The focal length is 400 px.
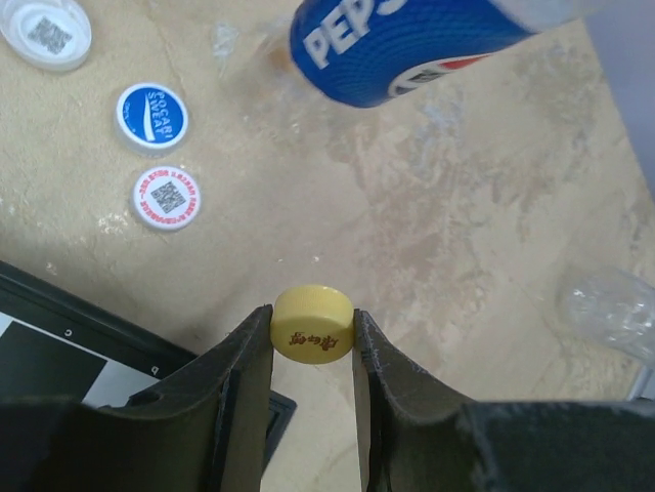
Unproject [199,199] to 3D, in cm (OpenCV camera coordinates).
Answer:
(-6.3, -2.3, 18.5)

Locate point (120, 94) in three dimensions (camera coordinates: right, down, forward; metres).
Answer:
(-0.097, -0.070, 0.178)

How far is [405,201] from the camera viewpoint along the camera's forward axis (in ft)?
0.852

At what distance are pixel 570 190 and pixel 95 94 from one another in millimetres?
364

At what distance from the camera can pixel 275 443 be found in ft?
0.627

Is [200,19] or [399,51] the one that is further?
[200,19]

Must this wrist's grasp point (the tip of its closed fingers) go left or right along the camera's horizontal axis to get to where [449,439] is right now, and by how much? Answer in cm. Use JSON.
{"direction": "right", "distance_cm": 1.8}

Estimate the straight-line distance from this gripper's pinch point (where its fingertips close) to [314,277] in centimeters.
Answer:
7.9

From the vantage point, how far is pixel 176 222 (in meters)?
0.181

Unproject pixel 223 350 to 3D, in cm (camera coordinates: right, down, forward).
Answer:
(-2.8, 2.5, 9.9)

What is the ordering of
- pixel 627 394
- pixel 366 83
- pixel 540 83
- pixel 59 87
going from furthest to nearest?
pixel 627 394 > pixel 540 83 > pixel 59 87 > pixel 366 83

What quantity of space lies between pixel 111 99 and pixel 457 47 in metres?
0.150

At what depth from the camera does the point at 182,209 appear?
182mm

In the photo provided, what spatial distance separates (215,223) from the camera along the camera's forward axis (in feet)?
0.653

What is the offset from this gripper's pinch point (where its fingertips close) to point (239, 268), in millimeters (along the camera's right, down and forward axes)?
(-40, -15, 57)

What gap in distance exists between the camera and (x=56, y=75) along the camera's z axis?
167 mm

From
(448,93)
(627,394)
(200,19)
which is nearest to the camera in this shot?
(200,19)

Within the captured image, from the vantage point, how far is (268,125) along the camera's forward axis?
0.700 ft

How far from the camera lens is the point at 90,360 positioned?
6.09 inches

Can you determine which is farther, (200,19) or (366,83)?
(200,19)

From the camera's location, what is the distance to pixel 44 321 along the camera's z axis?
0.147 meters

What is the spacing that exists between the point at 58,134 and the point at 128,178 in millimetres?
31

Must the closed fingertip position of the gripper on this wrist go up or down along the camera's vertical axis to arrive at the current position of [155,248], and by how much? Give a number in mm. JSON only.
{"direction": "up", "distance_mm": 25}

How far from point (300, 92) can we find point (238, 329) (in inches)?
6.08

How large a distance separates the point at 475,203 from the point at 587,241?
0.505ft

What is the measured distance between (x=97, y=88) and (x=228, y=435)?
0.170m

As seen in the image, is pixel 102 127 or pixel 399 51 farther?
pixel 102 127
